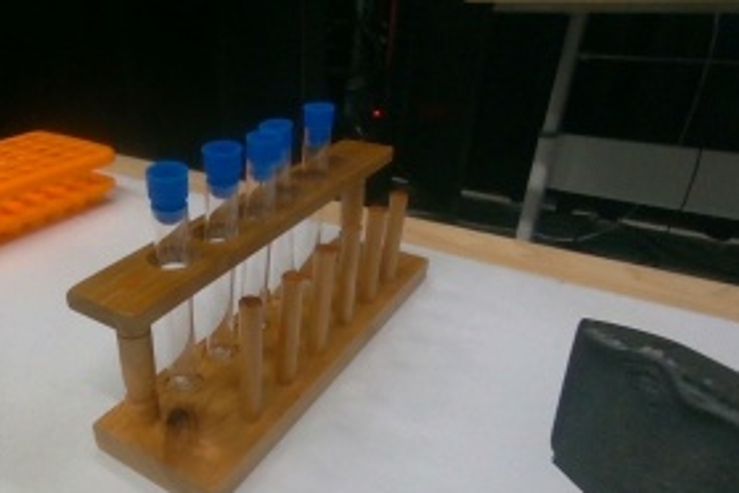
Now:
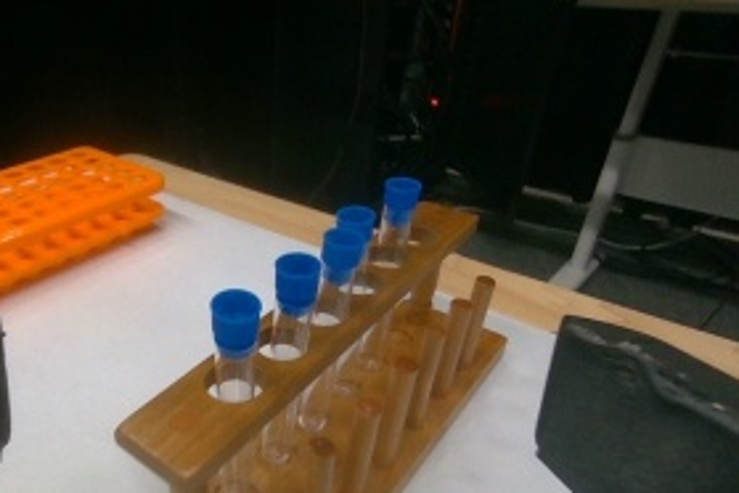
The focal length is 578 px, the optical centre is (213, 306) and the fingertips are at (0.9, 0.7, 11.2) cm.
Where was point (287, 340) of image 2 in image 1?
[218, 234]
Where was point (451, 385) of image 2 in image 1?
[376, 293]
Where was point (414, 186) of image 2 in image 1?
[328, 107]
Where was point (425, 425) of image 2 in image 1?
[353, 323]
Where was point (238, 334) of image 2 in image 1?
[168, 194]
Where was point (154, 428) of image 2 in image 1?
[102, 287]
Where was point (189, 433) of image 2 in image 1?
[132, 289]
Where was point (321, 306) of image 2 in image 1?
[249, 203]
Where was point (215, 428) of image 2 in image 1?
[155, 285]
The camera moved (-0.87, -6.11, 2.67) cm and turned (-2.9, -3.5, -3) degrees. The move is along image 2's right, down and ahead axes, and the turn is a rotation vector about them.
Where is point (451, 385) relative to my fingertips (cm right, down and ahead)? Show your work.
Match in image 1: (376, 293)
Lens distortion: small
Without the rotation = (376, 293) rotated by (2.9, 3.5, 3) degrees = (416, 273)
Shift in y = 273 − 385 = -112 px
Pixels from centre = 273 − 306 = -33 px
Depth = (focal length × move down − pixels from centre × move ahead) ÷ shift = (578 × (-6.11) − (-33) × 2.67) ÷ (-112) = (-3531.58 − (-88.11)) ÷ (-112) = -3443.47 ÷ (-112) = 30.7 cm
Right of the camera = (x − centre x) × depth ÷ focal length = (451 − 213) × 30.7 ÷ 578 = 12.6 cm
Down from the camera = (y − centre y) × depth ÷ focal length = (385 − 306) × 30.7 ÷ 578 = 4.2 cm
Offset = (right, down, depth) − fingertips = (12.6, 4.2, 30.7) − (0.9, 0.7, 11.2) = (11.7, 3.5, 19.5) cm
Between the fingers? no
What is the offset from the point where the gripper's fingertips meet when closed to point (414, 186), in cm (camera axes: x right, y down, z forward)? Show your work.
Match in image 1: (328, 107)
Lens distortion: small
Without the rotation = (328, 107) rotated by (2.9, 3.5, 3) degrees = (379, 78)
Shift in y = 78 − 186 = -108 px
Pixels from centre = 78 − 306 = -228 px
Depth = (focal length × move down − pixels from centre × move ahead) ÷ shift = (578 × (-6.11) − (-228) × 2.67) ÷ (-108) = (-3531.58 − (-608.76)) ÷ (-108) = -2922.82 ÷ (-108) = 27.1 cm
Right of the camera = (x − centre x) × depth ÷ focal length = (414 − 213) × 27.1 ÷ 578 = 9.4 cm
Down from the camera = (y − centre y) × depth ÷ focal length = (186 − 306) × 27.1 ÷ 578 = -5.6 cm
Offset = (right, down, depth) − fingertips = (9.4, -5.6, 27.1) − (0.9, 0.7, 11.2) = (8.5, -6.3, 15.9) cm
Between the fingers? no
